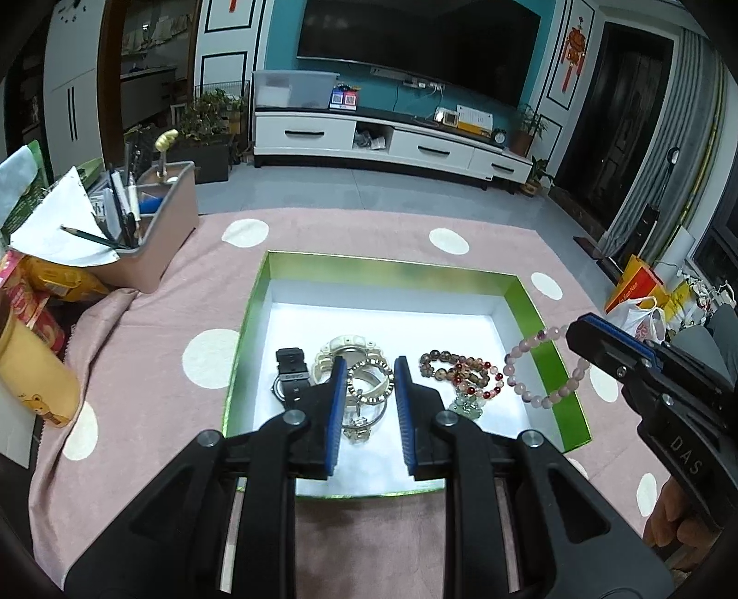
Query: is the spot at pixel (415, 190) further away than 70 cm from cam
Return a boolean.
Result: true
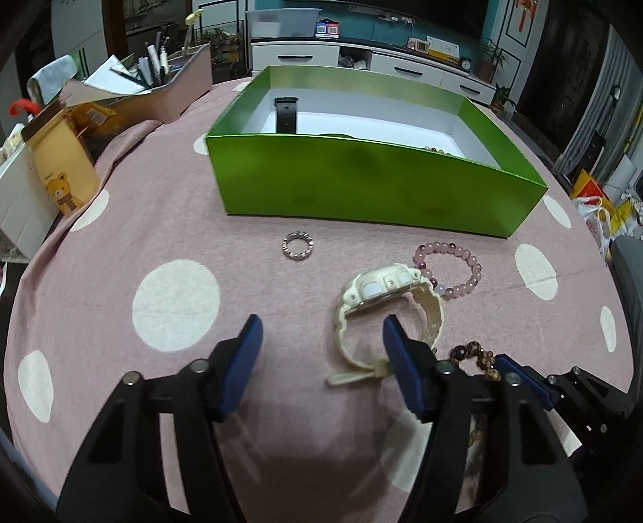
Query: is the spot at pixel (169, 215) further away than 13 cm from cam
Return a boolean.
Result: true
